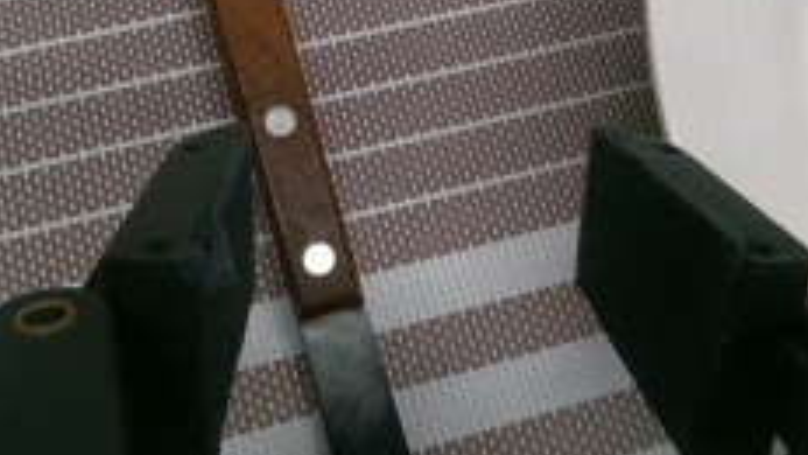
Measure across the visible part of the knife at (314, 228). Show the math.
True size ~ 1.2 cm
Edge pixels: (277, 239), (340, 221)
Apparent size = sqrt((340 - 277)**2 + (239 - 221)**2) = 66 px
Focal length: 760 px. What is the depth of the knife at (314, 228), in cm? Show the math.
Distance = focal length * true size / apparent size = 760 * 1.2 / 66 = 13.8 cm
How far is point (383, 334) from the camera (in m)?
0.148
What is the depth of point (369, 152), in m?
0.157
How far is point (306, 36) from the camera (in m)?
0.164
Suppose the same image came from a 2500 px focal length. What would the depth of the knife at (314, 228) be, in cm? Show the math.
Distance = focal length * true size / apparent size = 2500 * 1.2 / 66 = 45.5 cm
